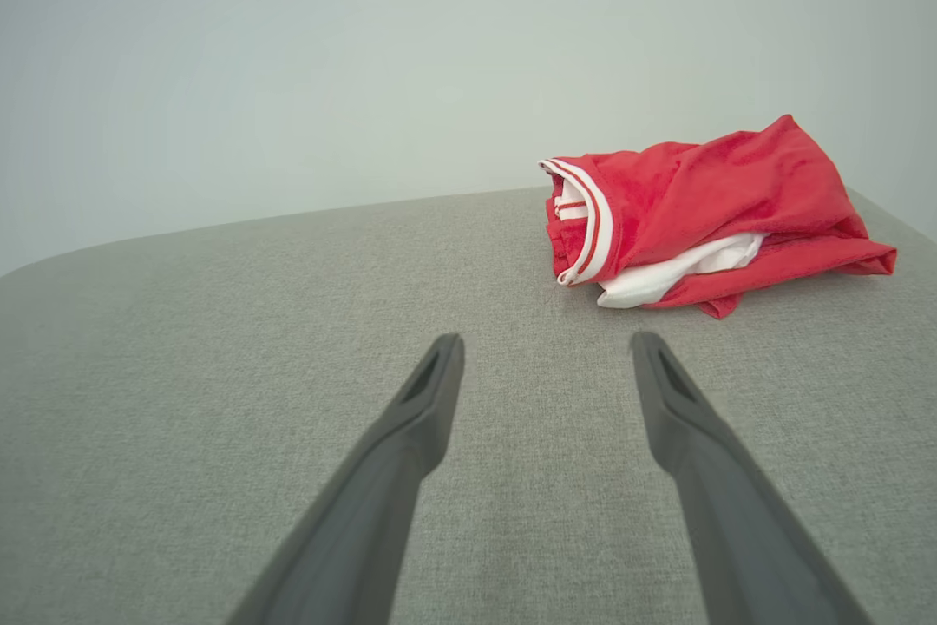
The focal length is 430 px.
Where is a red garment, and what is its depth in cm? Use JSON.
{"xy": [665, 198], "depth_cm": 26.6}
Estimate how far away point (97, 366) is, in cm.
29.4
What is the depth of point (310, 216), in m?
0.460
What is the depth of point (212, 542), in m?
0.196
